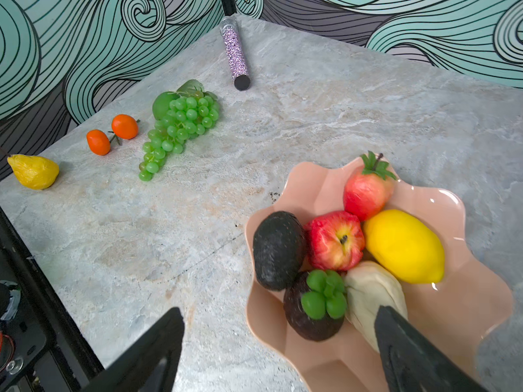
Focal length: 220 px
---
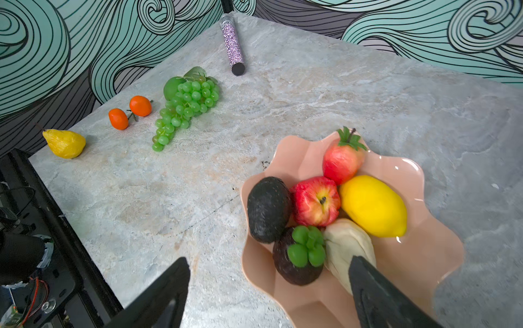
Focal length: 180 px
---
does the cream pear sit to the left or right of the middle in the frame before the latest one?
Right
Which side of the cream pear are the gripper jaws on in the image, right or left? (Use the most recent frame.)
Left
